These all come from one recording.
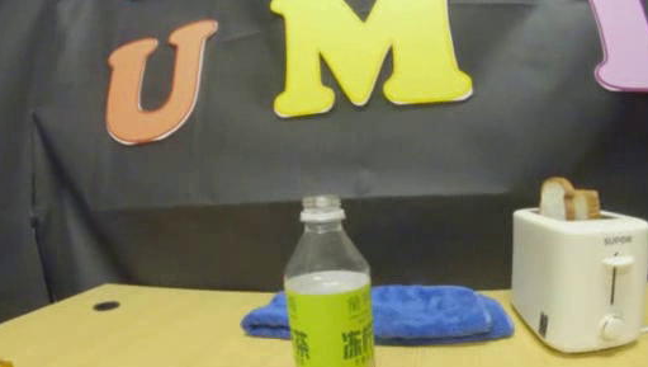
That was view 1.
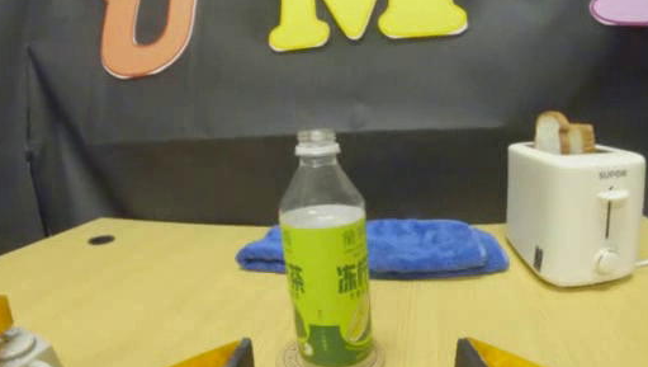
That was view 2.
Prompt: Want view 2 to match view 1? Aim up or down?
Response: up

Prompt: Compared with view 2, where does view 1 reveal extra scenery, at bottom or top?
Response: top

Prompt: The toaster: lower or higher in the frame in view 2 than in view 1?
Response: higher

